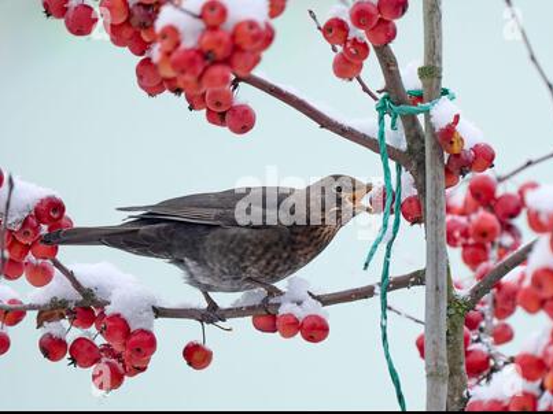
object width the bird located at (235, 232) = 3 inches
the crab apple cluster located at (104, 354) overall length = 3 inches
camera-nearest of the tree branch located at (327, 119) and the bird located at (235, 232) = the tree branch
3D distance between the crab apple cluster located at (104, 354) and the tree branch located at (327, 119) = 10 inches
